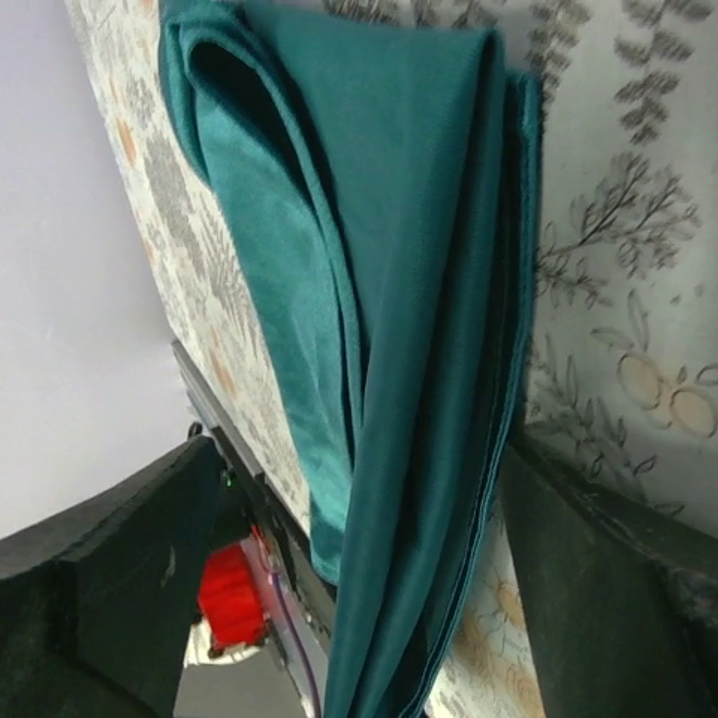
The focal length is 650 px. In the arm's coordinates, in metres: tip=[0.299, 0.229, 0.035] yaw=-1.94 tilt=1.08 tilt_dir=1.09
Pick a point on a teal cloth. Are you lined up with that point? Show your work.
Teal cloth: pixel (358, 127)
Going straight down, the gripper lands at: (369, 441)
Offset right in the picture ≈ -0.037 m
Offset up in the picture ≈ 0.057 m
Picture right, in the arm's axes = (cos(yaw), sin(yaw)) = (cos(-1.94), sin(-1.94)) = (-0.361, -0.933)
Picture up, in the arm's axes = (-sin(yaw), cos(yaw)) = (0.933, -0.361)
Move = offset right * picture right + offset up * picture up = -0.037 * (-0.361, -0.933) + 0.057 * (0.933, -0.361) = (0.067, 0.014) m
Goal = tip + move = (0.299, 0.229) + (0.067, 0.014) = (0.366, 0.243) m
Length of the move = sqrt(0.067^2 + 0.014^2) = 0.068 m
Lined up (within 0.02 m)? 0.068 >= 0.02, so no
